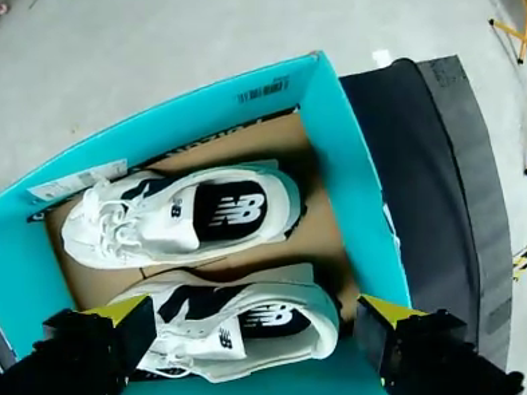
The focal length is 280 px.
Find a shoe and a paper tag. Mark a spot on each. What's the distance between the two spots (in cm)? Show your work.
Shoe: at (148, 218), depth ≈ 24.2 cm
Paper tag: at (67, 185), depth ≈ 24.6 cm
Difference across the image ≈ 10.3 cm
Depth difference = 24.6 - 24.2 = 0.4 cm
Total distance = √(difference across the image² + depth difference²) = √(10.3² + 0.4²) = 10.3 cm
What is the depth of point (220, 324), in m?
0.229
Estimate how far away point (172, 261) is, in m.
0.224
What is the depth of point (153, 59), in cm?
111.3
